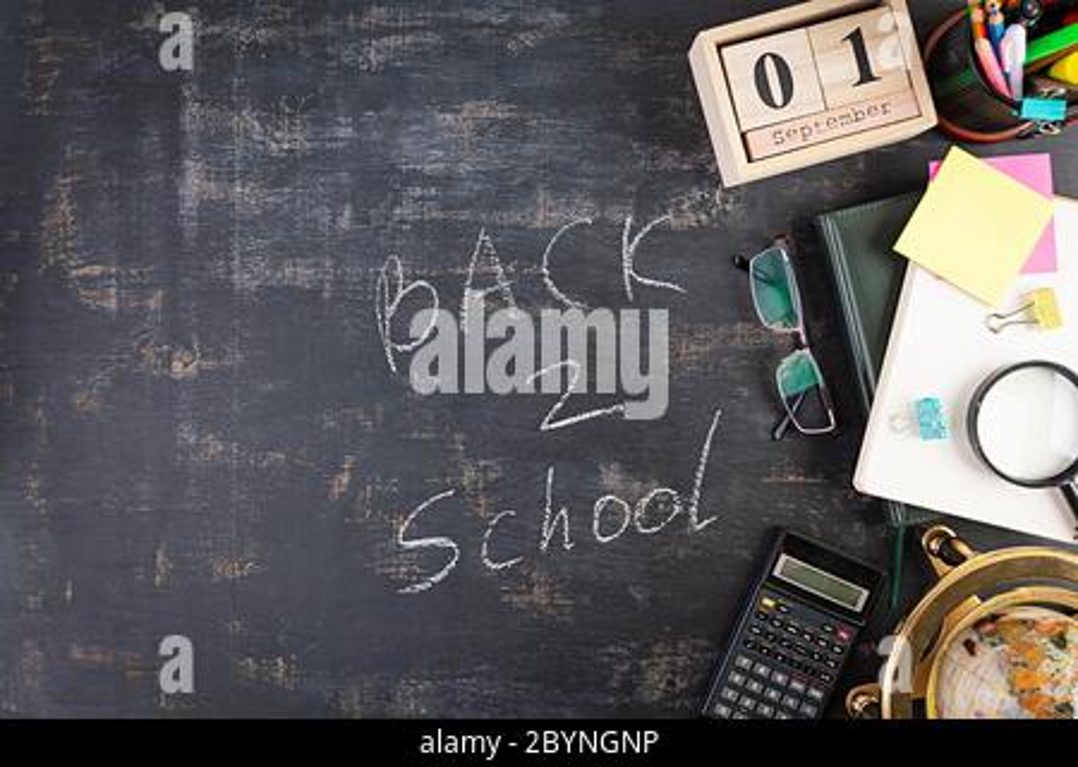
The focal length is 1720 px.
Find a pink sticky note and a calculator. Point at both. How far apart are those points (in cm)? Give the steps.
Pink sticky note: at (1036, 183), depth ≈ 112.9 cm
Calculator: at (794, 633), depth ≈ 114.2 cm
Difference across the image ≈ 33.7 cm
Depth difference = 114.2 − 112.9 = 1.3 cm
Distance = √(difference across the image² + depth difference²) = √(33.7² + 1.3²) = 33.7 cm
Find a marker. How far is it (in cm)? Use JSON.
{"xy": [1014, 58], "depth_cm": 106.2}
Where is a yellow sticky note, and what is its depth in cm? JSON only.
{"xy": [976, 226], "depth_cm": 111.8}
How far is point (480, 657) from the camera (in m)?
1.164
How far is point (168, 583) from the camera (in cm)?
116.6
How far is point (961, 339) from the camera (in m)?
1.118
